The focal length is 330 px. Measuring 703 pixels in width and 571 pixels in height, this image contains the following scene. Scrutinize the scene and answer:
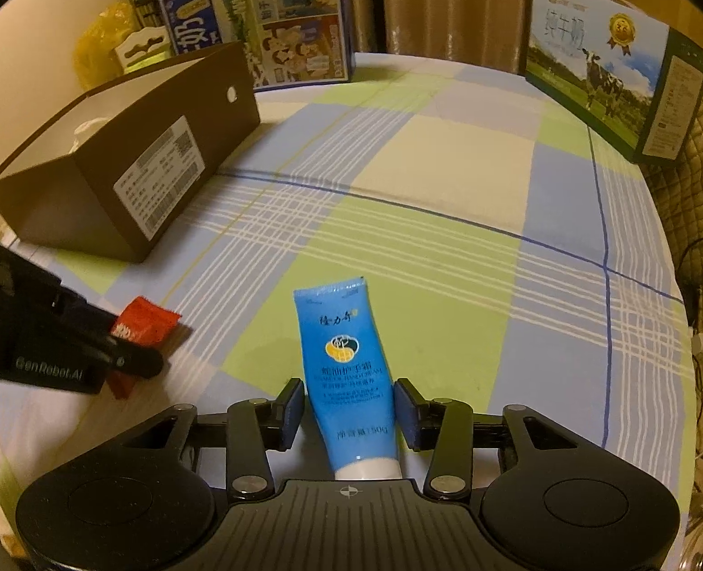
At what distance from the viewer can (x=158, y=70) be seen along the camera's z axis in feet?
1.10

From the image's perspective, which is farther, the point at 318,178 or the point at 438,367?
the point at 318,178

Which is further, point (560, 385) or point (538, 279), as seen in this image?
point (538, 279)

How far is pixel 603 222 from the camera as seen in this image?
237 millimetres

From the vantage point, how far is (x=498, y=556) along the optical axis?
35 millimetres

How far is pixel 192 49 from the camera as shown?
0.40 m

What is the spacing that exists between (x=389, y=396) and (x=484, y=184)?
0.709 feet

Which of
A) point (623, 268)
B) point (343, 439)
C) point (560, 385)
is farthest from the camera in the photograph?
point (623, 268)

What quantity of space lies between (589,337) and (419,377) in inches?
4.65

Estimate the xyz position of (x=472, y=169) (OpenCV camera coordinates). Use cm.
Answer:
(11.2, -11.0, 28.9)

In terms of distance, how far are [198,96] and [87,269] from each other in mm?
197

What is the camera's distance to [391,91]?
0.42 m

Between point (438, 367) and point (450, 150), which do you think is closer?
point (438, 367)

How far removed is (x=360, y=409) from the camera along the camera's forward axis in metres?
0.14

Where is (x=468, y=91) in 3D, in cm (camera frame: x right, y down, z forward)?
(17.0, -28.7, 41.6)

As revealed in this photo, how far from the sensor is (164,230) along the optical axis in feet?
0.88

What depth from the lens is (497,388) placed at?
0.541 ft

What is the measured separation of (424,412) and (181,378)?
0.15 metres

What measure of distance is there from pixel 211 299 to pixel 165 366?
0.06 metres

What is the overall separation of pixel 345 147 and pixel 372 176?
0.06 metres

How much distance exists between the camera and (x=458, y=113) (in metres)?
0.36

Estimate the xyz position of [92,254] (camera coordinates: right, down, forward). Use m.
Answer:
(-0.261, -0.036, 0.268)

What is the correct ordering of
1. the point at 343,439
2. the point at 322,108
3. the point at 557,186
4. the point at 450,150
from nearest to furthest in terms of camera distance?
the point at 343,439 < the point at 557,186 < the point at 450,150 < the point at 322,108
